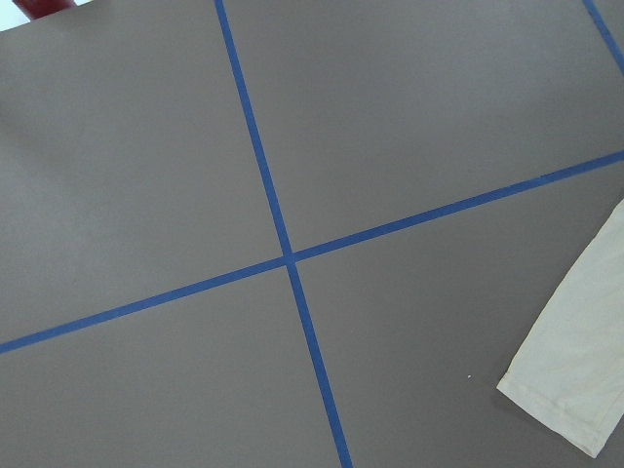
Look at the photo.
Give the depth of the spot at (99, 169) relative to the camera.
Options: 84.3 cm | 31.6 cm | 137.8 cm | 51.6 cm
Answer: 51.6 cm
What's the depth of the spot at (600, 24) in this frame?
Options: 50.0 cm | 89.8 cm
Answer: 50.0 cm
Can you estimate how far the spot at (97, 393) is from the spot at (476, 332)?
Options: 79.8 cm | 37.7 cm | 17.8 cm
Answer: 37.7 cm
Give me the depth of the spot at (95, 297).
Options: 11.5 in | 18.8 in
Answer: 18.8 in
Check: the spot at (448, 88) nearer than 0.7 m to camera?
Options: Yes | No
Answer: Yes
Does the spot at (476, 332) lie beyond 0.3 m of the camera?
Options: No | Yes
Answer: Yes
